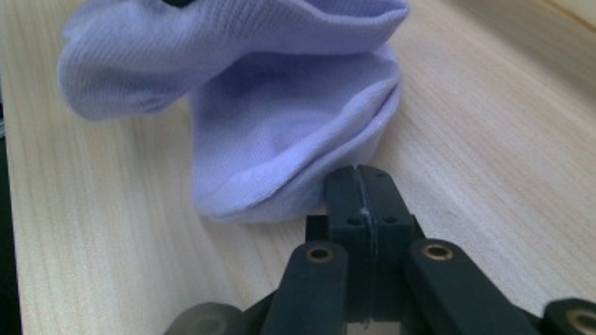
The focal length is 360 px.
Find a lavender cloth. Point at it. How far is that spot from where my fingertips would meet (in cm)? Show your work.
Where the fingertips would meet: pixel (352, 196), depth ≈ 11.2 cm
Lavender cloth: pixel (273, 50), depth ≈ 9.2 cm
Ahead = object depth - fingertip depth = 9.2 - 11.2 = -2.0 cm
Right of the fingertips ≈ -2.2 cm
Down from the fingertips ≈ -3.9 cm
Straight-line distance = √(ahead² + right² + down²) = √((-2.0)² + (-2.2)² + (-3.9)²) = 4.9 cm
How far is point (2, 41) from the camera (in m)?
0.198
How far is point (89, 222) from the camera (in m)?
0.132
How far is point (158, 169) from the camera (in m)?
0.138
